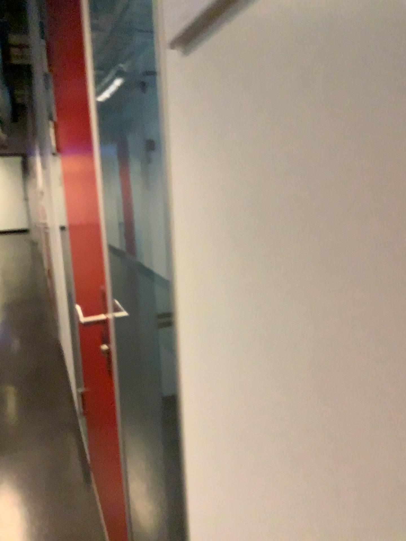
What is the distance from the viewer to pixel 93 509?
1.92m

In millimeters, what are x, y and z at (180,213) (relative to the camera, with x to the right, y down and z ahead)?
(-24, -54, 480)

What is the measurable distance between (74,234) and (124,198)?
403 mm

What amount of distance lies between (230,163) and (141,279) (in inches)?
23.8

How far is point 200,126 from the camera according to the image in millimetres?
416

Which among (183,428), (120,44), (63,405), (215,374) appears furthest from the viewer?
(63,405)

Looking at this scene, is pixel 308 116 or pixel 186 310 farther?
pixel 186 310

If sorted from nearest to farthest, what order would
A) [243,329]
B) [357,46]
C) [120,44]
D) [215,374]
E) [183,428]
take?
[357,46] → [243,329] → [215,374] → [183,428] → [120,44]

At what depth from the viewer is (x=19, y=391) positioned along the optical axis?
3.10 meters

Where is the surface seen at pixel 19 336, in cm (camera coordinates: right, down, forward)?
(-164, 64, 409)

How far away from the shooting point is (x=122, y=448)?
42.6 inches

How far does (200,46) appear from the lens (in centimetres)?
39

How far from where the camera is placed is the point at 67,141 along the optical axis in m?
1.13

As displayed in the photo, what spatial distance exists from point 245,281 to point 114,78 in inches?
27.8

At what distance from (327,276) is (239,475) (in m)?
0.24

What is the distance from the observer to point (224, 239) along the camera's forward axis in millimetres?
391

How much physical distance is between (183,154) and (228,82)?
0.12m

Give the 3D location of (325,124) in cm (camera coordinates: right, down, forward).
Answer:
(7, -7, 24)

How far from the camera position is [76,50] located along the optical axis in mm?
1003

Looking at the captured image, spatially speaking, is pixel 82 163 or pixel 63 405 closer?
pixel 82 163

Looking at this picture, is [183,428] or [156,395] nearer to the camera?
[183,428]

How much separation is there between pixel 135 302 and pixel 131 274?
0.06 meters

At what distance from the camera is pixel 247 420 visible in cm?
38
